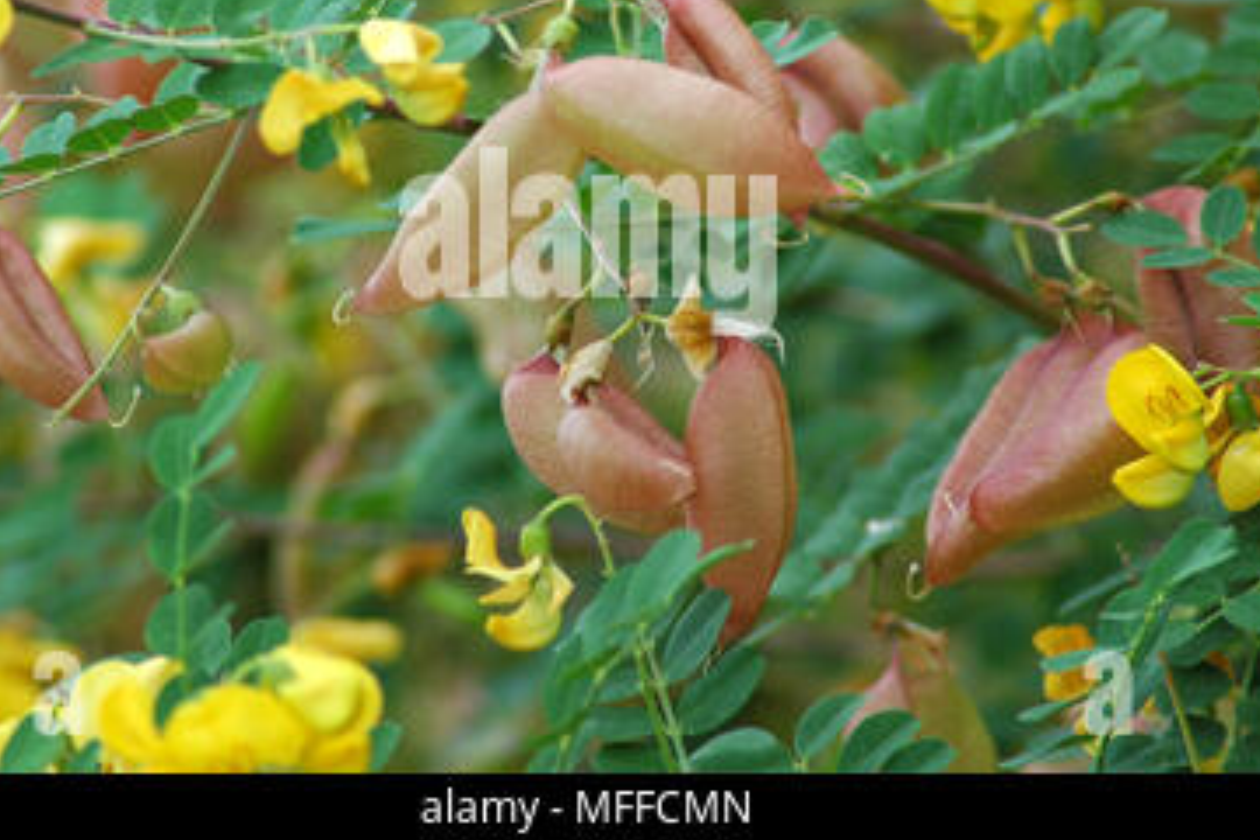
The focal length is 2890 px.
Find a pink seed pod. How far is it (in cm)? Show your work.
Position in the image: (743, 474)
Endpoints: (740, 341), (743, 631)
Apparent size = √((743 - 740)² + (631 - 341)²) = 290 px
Actual size ≈ 4.8 cm
Distance = focal length × actual size / apparent size = 2890 × 4.8 / 290 = 47.8 cm
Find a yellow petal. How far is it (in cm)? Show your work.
Position in the image: (1160, 407)
Endpoints: (1125, 358), (1202, 467)
Apparent size = √((1202 - 1125)² + (467 - 358)²) = 133 px
Actual size ≈ 2.2 cm
Distance = focal length × actual size / apparent size = 2890 × 2.2 / 133 = 47.8 cm
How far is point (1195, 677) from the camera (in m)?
0.501
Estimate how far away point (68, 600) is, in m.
0.741
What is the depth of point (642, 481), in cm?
47.6
